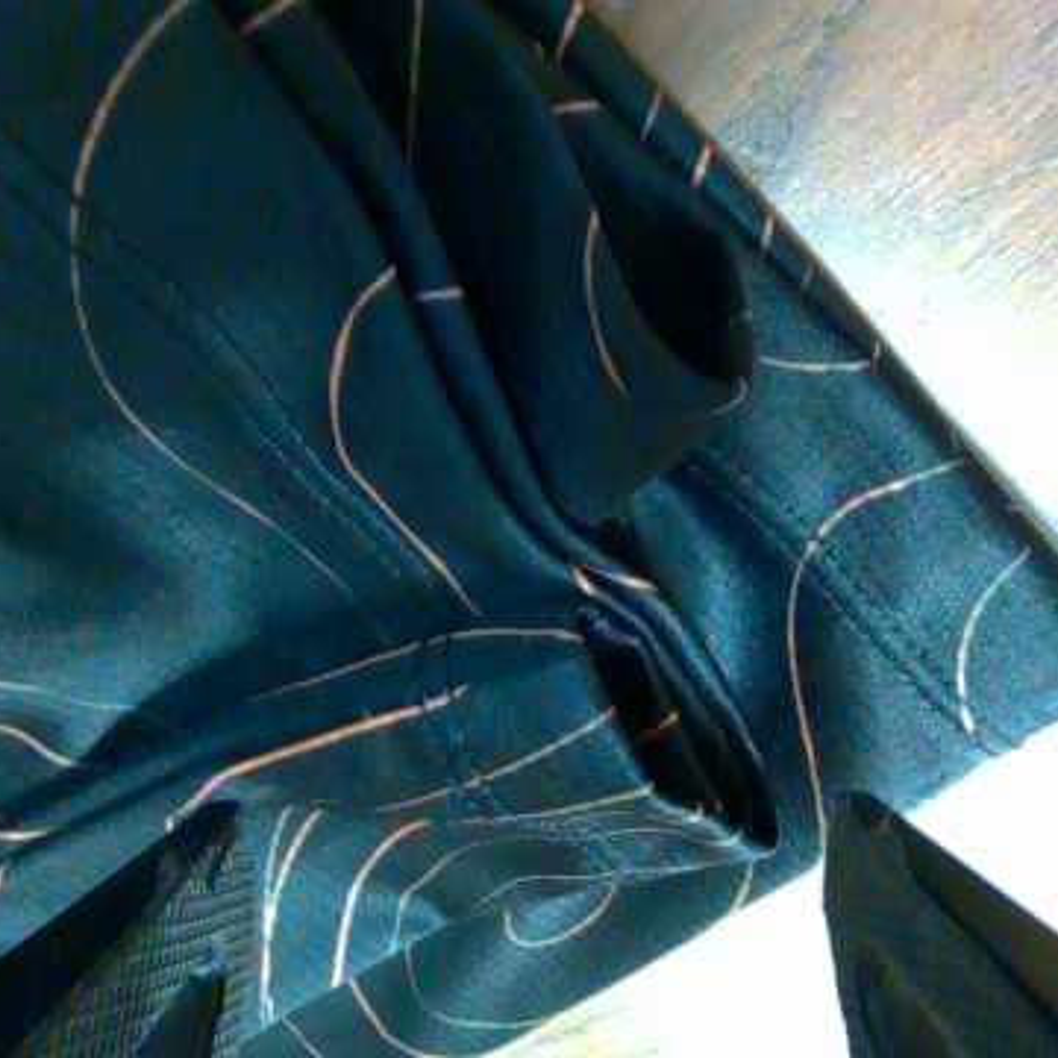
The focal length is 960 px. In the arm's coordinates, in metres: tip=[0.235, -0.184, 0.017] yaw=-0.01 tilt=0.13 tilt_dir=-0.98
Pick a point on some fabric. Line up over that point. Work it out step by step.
Fabric: at (268, 439)
Going straight down, the gripper lands at: (517, 718)
Error right in the picture: about -0.025 m
Error up in the picture: about 0.036 m
Picture right, in the arm's axes = (cos(yaw), sin(yaw)) = (cos(-0.01), sin(-0.01)) = (1.000, -0.010)
Picture up, in the arm's axes = (-sin(yaw), cos(yaw)) = (0.010, 1.000)
Move = error right * picture right + error up * picture up = -0.025 * (1.000, -0.010) + 0.036 * (0.010, 1.000) = (-0.025, 0.036) m
Goal = tip + move = (0.235, -0.184) + (-0.025, 0.036) = (0.210, -0.148) m
Length of the move = sqrt((-0.025)^2 + 0.036^2) = 0.044 m
Lined up to begin with (within 0.02 m)? 0.044 >= 0.02, so no
